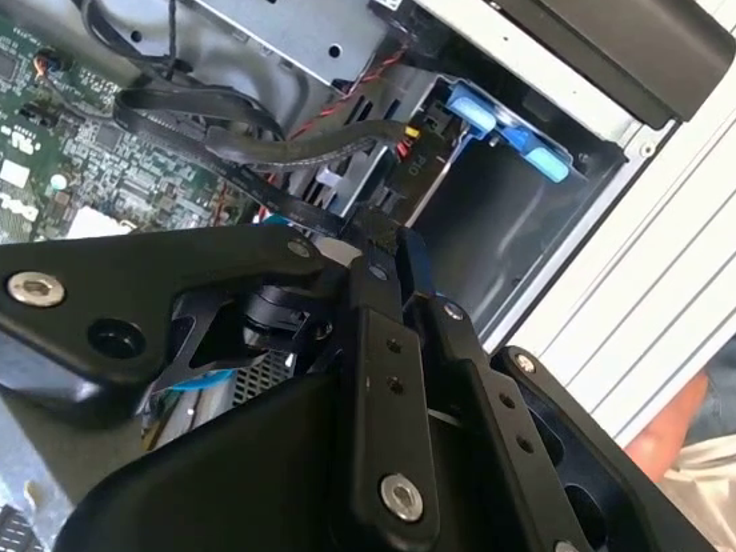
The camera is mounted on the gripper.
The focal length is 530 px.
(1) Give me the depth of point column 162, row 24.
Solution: 276 mm
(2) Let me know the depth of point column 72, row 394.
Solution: 64 mm
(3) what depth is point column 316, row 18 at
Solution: 204 mm
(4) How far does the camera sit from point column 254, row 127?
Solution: 291 mm
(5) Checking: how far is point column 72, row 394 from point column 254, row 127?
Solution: 249 mm
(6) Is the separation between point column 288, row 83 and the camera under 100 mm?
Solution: no
